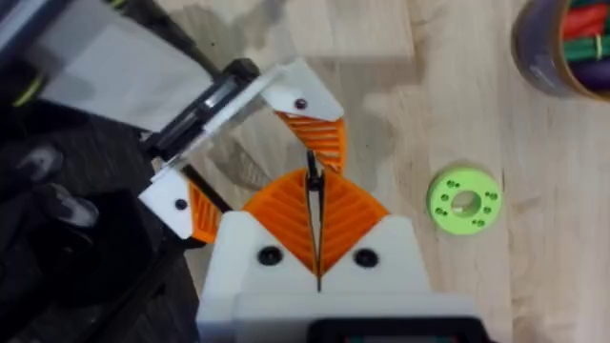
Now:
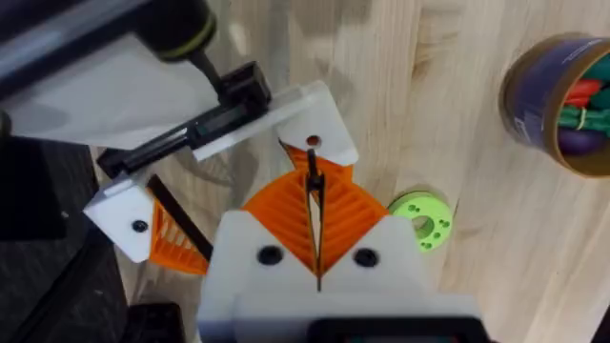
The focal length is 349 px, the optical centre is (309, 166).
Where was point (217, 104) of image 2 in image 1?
[211, 83]
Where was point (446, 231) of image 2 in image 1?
[496, 204]
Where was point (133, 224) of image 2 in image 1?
[176, 203]
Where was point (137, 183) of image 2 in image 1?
[173, 168]
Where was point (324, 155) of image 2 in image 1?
[311, 115]
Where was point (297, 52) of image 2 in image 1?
[305, 60]
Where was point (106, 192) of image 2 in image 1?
[152, 179]
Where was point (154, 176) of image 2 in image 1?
[189, 165]
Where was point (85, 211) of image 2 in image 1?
[139, 196]
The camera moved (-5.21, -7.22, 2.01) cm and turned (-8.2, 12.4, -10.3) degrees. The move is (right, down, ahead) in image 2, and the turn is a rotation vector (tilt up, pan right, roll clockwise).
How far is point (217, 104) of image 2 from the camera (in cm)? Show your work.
In image 1: (211, 83)
Lens distortion: small
Without the rotation = (211, 83) rotated by (8.2, -12.4, 10.3) degrees = (140, -8)
Shift in y = -8 - 104 = -112 px
Pixels from centre = -8 - 166 = -174 px
Depth = (focal length · move down - pixels from centre · move ahead) / shift = (349 · (-7.22) - (-174) · 2.01) / (-112) = (-2519.78 - (-349.74)) / (-112) = -2170.04 / (-112) = 19.4 cm
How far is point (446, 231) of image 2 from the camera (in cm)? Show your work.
In image 1: (496, 204)
Lens distortion: small
Without the rotation = (496, 204) rotated by (8.2, -12.4, 10.3) degrees = (402, 176)
Shift in y = 176 - 231 = -55 px
Pixels from centre = 176 - 166 = 10 px
Depth = (focal length · move down - pixels from centre · move ahead) / shift = (349 · (-7.22) - 10 · 2.01) / (-55) = (-2519.78 - 20.1) / (-55) = -2539.88 / (-55) = 46.2 cm
